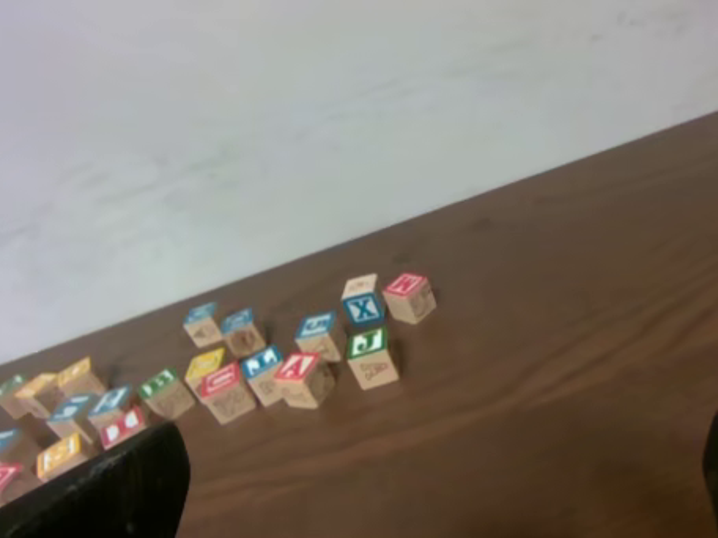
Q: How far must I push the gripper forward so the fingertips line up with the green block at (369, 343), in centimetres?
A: ~25.2 cm
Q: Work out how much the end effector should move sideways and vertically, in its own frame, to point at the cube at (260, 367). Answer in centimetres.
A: left by 13.8 cm; down by 15.4 cm
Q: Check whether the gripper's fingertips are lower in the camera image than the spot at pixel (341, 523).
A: no
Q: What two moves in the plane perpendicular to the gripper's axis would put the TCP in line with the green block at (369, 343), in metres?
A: left by 0.051 m; down by 0.127 m
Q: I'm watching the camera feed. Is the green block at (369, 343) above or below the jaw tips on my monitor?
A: above
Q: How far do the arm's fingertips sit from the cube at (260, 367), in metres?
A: ~0.331 m
